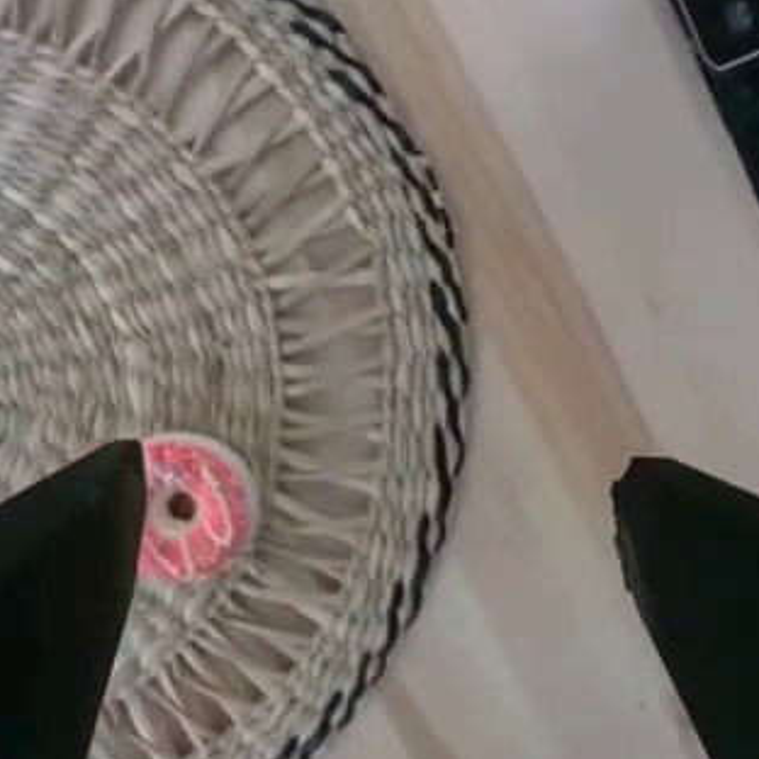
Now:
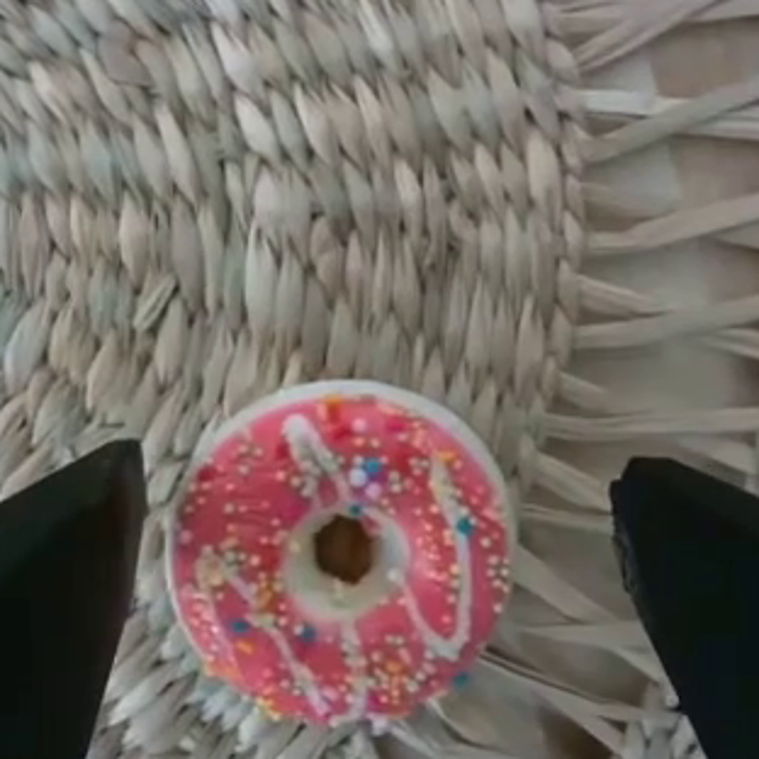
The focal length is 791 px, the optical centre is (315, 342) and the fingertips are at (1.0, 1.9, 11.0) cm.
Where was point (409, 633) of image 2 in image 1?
[207, 537]
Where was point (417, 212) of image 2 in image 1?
[200, 348]
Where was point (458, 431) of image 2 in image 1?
[217, 449]
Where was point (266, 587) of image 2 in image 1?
[145, 526]
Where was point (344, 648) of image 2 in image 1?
[181, 547]
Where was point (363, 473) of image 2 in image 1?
[172, 473]
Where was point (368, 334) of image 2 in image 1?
[187, 407]
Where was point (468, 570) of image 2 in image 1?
[226, 508]
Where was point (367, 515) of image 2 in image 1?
[185, 491]
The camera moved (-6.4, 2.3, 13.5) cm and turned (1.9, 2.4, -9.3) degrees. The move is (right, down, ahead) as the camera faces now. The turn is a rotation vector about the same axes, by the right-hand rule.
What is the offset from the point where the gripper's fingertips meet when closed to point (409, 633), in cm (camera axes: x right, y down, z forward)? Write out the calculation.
Match in image 1: (207, 537)
Lens distortion: small
With the camera's turn undone = (207, 537) rotated by (-1.9, -2.4, 9.3) degrees = (139, 543)
Shift in x = 139 − 409 = -270 px
Pixels from centre = 139 − 315 = -176 px
Depth = (focal length × move right − pixels from centre × move ahead) / shift = (791 × (-6.4) − (-176) × 13.5) / (-270) = (-5062.4 − (-2376)) / (-270) = -2686.4 / (-270) = 9.9 cm
Right of the camera = (x − centre x) × depth / focal length = (409 − 315) × 9.9 / 791 = 1.2 cm
Down from the camera = (y − centre y) × depth / focal length = (633 − 342) × 9.9 / 791 = 3.6 cm
Offset = (right, down, depth) − fingertips = (1.2, 3.6, 9.9) − (1.0, 1.9, 11.0) = (0.2, 1.7, -1.1) cm
Between the fingers? maybe
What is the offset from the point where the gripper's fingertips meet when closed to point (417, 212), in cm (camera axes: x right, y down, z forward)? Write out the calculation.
Match in image 1: (200, 348)
Lens distortion: small
With the camera's turn undone = (200, 348) rotated by (-1.9, -2.4, 9.3) degrees = (164, 353)
Shift in x = 164 − 417 = -253 px
Pixels from centre = 164 − 315 = -151 px
Depth = (focal length × move right − pixels from centre × move ahead) / shift = (791 × (-6.4) − (-151) × 13.5) / (-253) = (-5062.4 − (-2038.5)) / (-253) = -3023.9 / (-253) = 12.0 cm
Right of the camera = (x − centre x) × depth / focal length = (417 − 315) × 12.0 / 791 = 1.5 cm
Down from the camera = (y − centre y) × depth / focal length = (212 − 342) × 12.0 / 791 = -2.0 cm
Offset = (right, down, depth) − fingertips = (1.5, -2.0, 12.0) − (1.0, 1.9, 11.0) = (0.5, -3.9, 1.0) cm
Between the fingers? no
